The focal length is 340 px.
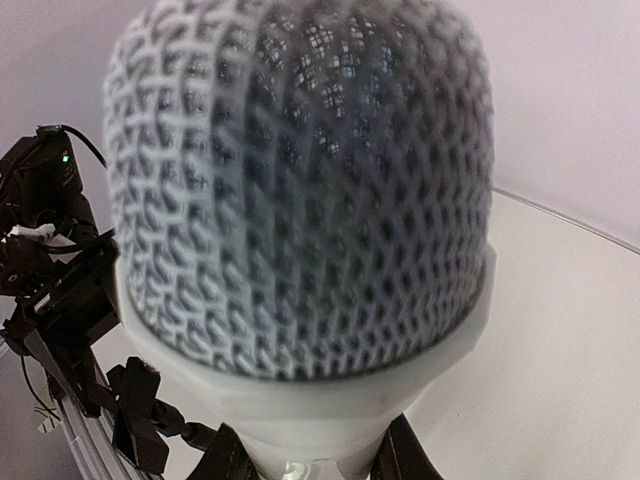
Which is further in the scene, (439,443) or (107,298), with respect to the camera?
(439,443)

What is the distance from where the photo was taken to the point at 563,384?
1.061 ft

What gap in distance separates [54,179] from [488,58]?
23.21 inches

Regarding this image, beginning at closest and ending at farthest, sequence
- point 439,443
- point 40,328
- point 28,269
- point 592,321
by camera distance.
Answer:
point 28,269 → point 40,328 → point 439,443 → point 592,321

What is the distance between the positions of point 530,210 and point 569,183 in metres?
0.089

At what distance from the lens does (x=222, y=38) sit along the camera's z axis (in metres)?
0.035

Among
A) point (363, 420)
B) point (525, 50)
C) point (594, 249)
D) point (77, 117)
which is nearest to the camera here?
point (363, 420)

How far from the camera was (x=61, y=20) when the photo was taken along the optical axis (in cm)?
43.5

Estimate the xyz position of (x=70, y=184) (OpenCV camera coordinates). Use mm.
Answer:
(-194, -45, 226)

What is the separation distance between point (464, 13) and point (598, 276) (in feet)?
1.509

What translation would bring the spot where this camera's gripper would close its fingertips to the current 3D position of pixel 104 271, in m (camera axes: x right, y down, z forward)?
(-0.141, -0.031, 0.110)

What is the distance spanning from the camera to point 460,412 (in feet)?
1.130

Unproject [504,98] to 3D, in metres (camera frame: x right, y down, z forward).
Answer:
(0.318, -0.236, 0.477)

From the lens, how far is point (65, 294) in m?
0.190

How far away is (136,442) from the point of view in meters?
0.158

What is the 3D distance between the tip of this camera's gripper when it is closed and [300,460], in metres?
0.035

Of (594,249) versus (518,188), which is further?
(518,188)

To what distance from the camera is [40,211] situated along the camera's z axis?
0.213 m

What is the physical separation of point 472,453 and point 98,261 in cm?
40.9

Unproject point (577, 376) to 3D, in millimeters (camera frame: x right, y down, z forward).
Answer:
(336, 173, 323)

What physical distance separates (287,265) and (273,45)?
0.026 metres

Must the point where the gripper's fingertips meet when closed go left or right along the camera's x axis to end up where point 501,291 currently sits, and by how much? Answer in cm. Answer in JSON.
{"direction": "right", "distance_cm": 27.0}

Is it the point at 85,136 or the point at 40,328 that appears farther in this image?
the point at 85,136

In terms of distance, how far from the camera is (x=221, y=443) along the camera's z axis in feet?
0.225

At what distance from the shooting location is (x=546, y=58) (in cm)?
37.9

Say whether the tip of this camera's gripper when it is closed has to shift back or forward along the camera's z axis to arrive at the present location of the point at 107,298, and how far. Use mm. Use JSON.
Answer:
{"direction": "forward", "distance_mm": 127}

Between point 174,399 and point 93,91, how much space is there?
0.595 meters
